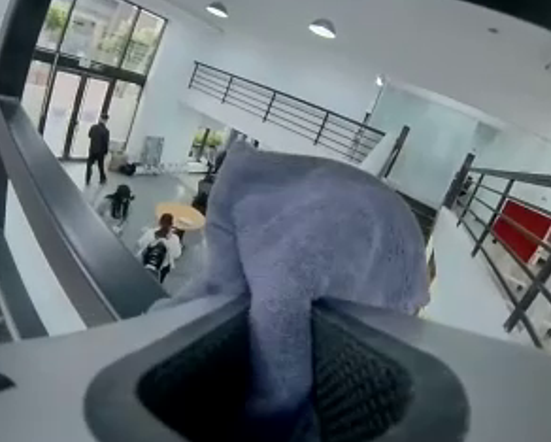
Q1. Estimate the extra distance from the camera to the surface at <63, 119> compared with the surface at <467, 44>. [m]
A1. The surface at <63, 119> sits 1.83 meters further back.

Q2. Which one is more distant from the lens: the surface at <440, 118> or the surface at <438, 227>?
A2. The surface at <440, 118>, I'd say.

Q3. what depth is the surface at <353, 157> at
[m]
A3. The depth is 6.44 meters.

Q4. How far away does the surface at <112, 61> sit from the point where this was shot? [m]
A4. Looks like 6.33 meters.

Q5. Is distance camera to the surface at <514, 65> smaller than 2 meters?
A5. no

